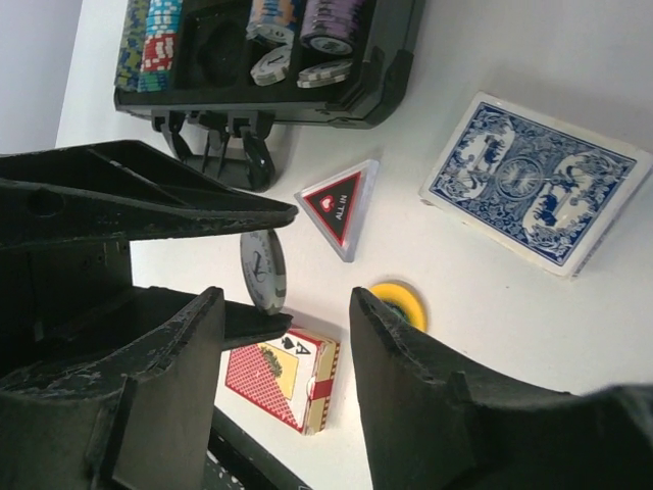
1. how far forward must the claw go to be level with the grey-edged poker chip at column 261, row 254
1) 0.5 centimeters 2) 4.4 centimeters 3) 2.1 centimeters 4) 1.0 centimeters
3)
